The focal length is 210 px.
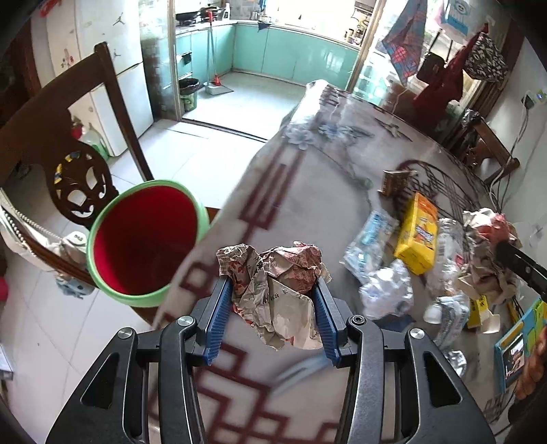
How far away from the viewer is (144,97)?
3.979ft

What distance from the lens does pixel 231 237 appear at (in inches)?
9.97

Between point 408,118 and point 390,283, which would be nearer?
point 390,283

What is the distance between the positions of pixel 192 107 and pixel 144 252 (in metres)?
1.67

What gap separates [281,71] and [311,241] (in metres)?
2.69

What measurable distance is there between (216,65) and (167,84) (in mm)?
967

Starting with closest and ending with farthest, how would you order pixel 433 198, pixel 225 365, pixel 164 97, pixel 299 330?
pixel 299 330, pixel 225 365, pixel 433 198, pixel 164 97

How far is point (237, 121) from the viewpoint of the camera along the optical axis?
63.09 inches

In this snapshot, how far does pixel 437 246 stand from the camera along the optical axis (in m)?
0.25

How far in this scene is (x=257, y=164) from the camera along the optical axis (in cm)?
32.8

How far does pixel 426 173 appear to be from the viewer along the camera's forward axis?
40.8 cm

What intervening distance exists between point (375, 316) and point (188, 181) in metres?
1.25

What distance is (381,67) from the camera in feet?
2.51

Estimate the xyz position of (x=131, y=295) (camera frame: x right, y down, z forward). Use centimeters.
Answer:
(-21.2, 11.0, 25.8)

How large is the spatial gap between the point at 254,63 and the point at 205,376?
295.7cm

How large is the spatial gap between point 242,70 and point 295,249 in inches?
117.61

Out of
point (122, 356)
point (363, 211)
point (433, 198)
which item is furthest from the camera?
point (433, 198)

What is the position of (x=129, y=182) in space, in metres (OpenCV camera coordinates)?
(-0.943, -0.278, 1.158)

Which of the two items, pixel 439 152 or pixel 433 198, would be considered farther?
pixel 439 152

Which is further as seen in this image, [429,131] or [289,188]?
[429,131]

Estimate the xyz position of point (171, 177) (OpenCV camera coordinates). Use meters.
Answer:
(-0.631, -0.299, 1.219)

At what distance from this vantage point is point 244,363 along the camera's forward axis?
181 millimetres

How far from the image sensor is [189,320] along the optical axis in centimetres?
7.7
